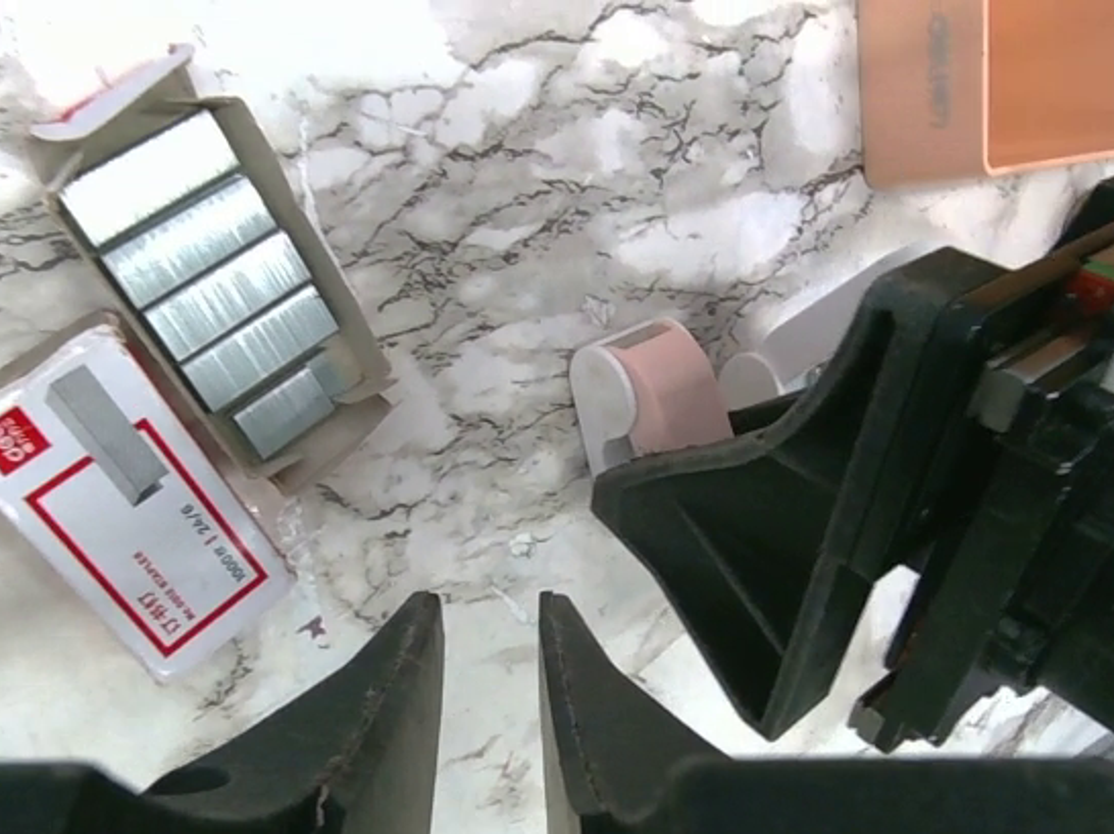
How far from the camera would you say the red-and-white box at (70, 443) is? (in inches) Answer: 7
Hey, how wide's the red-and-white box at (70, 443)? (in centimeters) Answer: 3
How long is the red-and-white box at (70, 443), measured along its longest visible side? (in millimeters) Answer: 68
